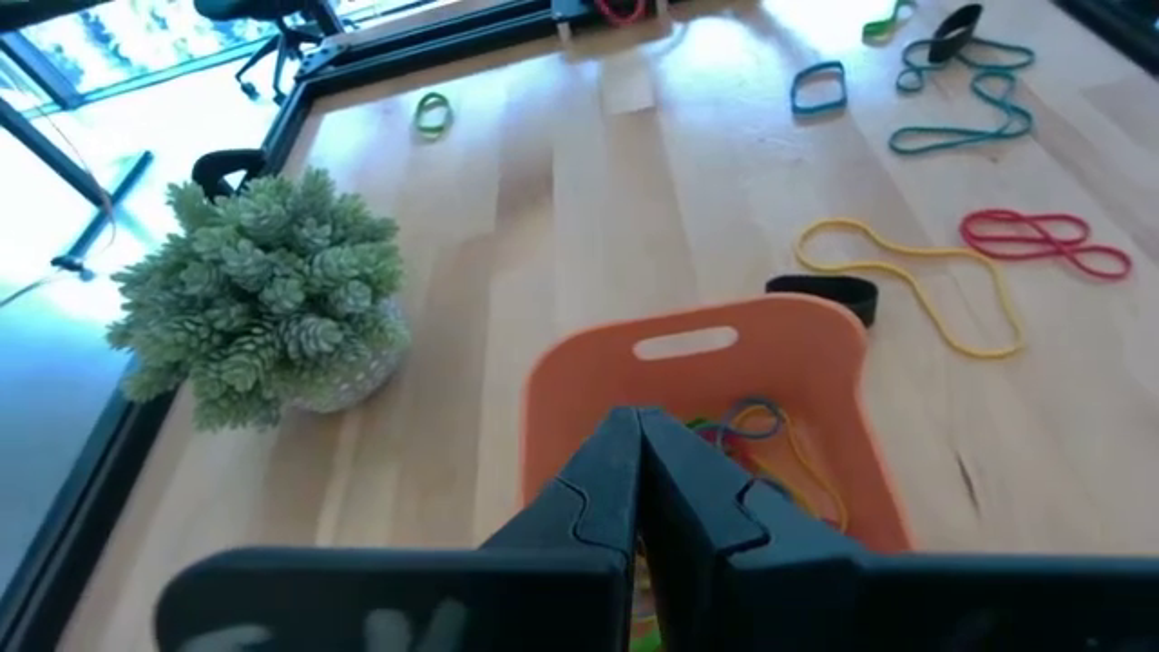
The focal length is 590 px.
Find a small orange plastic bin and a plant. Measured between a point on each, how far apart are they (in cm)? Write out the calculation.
Small orange plastic bin: at (790, 361), depth ≈ 27.5 cm
Plant: at (256, 316), depth ≈ 28.8 cm
Difference across the image ≈ 26.0 cm
Depth difference = 28.8 - 27.5 = 1.3 cm
Straight-line distance = sqrt(difference across the image^2 + depth difference^2) = sqrt(26.0^2 + 1.3^2) = 26.0 cm
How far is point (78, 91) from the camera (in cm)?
343.3
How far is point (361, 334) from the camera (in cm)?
31.2
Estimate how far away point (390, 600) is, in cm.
3.6
